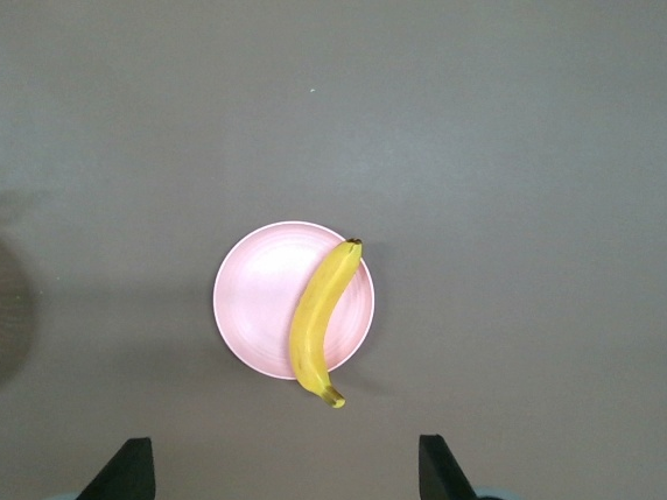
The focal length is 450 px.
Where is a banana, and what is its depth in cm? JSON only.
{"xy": [328, 284], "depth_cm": 52.2}
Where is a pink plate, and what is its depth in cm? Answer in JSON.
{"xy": [265, 273], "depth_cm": 56.5}
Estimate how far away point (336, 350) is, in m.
0.571
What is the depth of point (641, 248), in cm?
56.8
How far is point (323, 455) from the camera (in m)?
0.605
